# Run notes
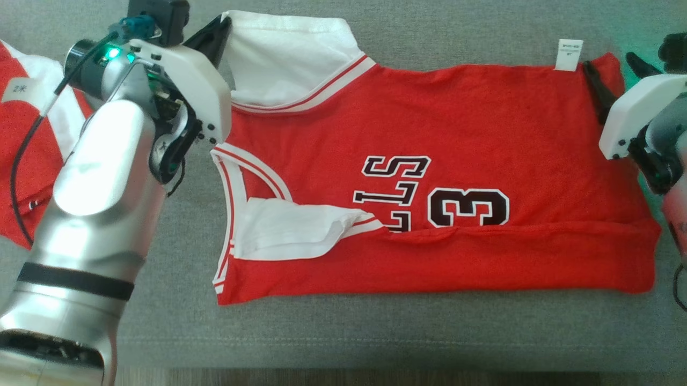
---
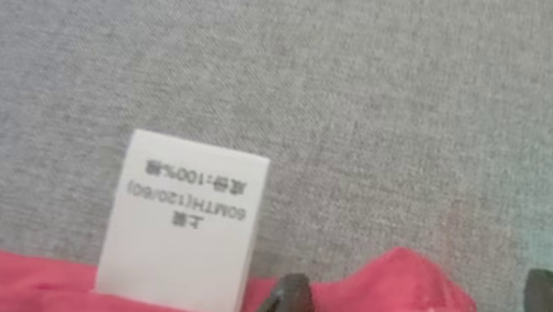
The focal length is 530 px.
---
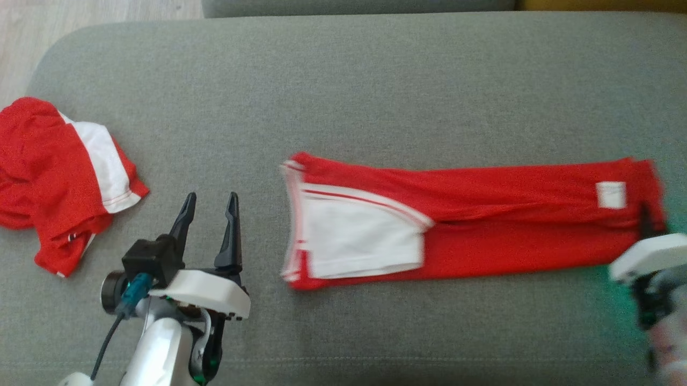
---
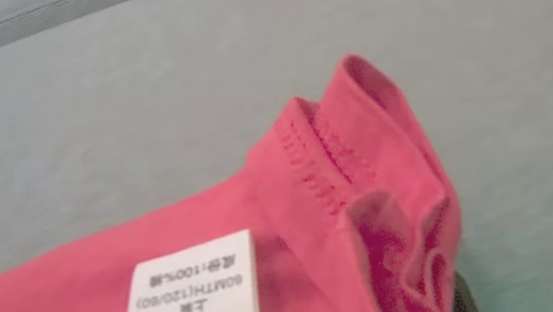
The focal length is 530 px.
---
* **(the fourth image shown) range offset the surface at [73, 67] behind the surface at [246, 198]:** 14.1 cm.
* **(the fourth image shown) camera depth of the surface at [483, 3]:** 21.6 cm.
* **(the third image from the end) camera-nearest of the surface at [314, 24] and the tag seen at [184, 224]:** The tag seen at [184, 224].
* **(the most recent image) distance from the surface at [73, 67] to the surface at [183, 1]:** 6.8 cm.
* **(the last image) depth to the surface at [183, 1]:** 31.6 cm.
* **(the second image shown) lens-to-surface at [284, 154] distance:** 13.0 cm.
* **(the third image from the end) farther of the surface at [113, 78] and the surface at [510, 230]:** The surface at [113, 78].
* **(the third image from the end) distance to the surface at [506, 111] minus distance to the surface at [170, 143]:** 2.2 cm.
